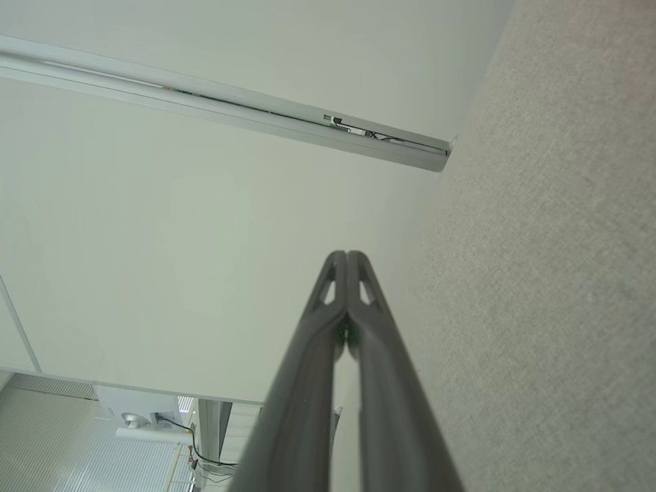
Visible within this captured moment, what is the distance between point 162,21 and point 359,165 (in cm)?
42.8

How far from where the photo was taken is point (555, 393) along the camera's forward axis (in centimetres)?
16.4

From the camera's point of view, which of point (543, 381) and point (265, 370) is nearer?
point (543, 381)

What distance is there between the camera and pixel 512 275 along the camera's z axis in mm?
214

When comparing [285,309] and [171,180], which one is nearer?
[171,180]

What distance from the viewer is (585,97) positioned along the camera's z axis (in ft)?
0.579

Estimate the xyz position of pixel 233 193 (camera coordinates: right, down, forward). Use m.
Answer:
(-0.208, -0.116, 0.753)

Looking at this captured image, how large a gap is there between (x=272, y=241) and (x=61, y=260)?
0.546m

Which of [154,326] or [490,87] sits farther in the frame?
[154,326]

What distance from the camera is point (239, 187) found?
744mm

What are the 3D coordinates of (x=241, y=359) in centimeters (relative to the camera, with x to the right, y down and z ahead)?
(-26.6, 34.8, 105.8)

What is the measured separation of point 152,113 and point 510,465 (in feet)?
2.501

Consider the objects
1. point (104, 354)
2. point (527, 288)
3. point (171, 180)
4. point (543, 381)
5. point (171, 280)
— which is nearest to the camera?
point (543, 381)

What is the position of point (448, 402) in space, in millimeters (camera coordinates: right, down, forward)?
(96, 125, 263)

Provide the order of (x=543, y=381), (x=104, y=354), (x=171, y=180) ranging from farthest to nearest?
1. (x=104, y=354)
2. (x=171, y=180)
3. (x=543, y=381)

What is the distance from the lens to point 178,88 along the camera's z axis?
639 millimetres

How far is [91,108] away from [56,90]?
66 millimetres

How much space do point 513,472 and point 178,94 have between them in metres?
0.731

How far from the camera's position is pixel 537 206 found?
0.661 feet

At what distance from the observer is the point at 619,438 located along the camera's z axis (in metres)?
0.129

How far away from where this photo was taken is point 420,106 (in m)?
0.630

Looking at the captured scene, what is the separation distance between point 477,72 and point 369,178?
0.280 metres

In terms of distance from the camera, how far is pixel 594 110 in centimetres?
16.9
